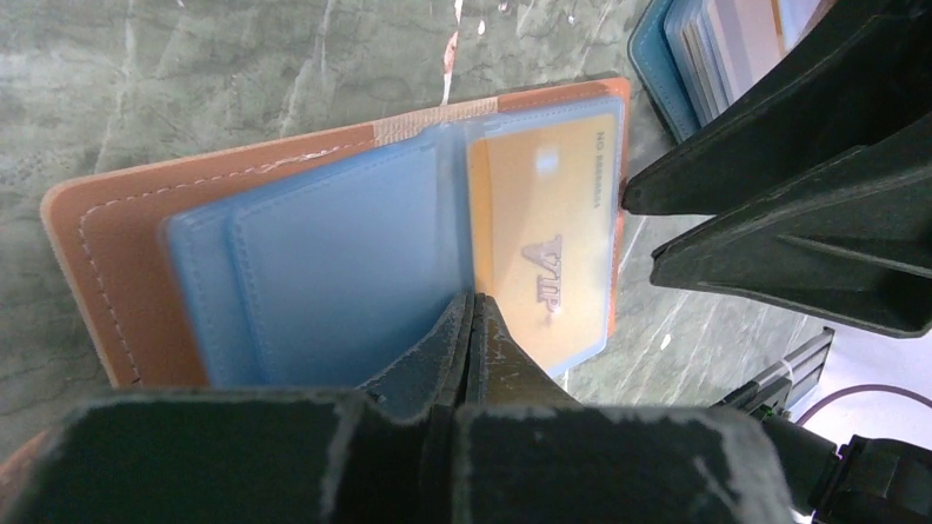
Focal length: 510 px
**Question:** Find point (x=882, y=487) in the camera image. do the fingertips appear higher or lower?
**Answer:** Higher

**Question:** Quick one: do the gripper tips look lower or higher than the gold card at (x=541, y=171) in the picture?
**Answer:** Lower

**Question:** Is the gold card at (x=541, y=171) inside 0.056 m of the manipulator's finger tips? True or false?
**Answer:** True

